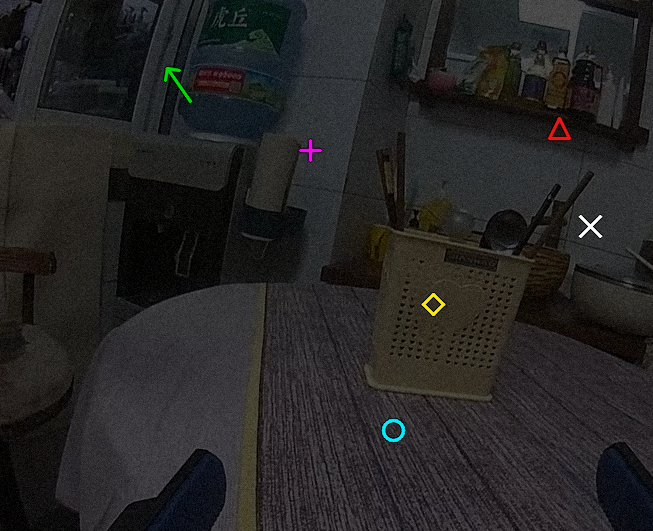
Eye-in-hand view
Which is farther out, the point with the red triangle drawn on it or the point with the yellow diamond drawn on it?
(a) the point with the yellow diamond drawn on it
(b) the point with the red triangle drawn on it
b

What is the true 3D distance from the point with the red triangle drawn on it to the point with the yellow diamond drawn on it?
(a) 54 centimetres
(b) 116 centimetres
b

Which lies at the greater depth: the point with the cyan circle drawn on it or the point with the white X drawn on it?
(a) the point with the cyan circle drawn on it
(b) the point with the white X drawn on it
b

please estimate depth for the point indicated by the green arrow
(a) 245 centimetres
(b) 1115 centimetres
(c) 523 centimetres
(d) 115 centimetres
d

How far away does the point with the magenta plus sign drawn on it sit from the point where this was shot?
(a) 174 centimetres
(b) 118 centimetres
b

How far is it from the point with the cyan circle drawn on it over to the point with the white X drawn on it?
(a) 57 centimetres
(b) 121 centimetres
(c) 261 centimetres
b

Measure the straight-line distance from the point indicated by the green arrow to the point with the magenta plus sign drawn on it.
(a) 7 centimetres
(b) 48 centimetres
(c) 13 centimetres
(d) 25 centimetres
b

